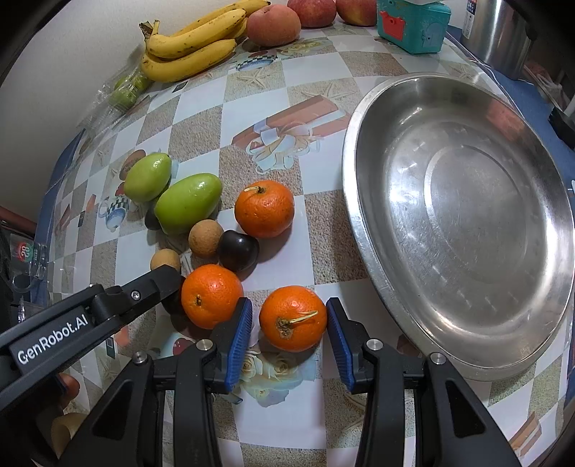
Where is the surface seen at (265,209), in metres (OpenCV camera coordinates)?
(-0.012, -0.020, 0.119)

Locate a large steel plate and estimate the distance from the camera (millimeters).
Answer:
(467,323), 104 millimeters

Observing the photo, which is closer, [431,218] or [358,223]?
[358,223]

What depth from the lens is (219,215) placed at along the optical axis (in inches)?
6.37

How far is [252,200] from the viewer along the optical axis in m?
0.120

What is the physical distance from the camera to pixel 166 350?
0.147 metres

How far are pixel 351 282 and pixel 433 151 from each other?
0.404 ft

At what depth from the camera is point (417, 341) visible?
0.085m

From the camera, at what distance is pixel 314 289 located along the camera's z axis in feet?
0.442

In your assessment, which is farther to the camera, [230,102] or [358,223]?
[230,102]

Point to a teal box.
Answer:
(413, 25)

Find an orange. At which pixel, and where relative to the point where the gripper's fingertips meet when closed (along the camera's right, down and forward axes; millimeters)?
(293, 318), offset (2, -2, -26)

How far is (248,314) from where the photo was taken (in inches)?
4.41

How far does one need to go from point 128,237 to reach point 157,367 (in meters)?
0.174

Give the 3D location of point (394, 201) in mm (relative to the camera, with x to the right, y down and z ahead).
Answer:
(72, -30, 132)

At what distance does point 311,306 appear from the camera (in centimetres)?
10.7

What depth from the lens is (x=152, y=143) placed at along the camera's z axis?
204 mm

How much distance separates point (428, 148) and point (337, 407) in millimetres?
199

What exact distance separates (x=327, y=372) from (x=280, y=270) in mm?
73

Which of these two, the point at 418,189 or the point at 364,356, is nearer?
the point at 364,356
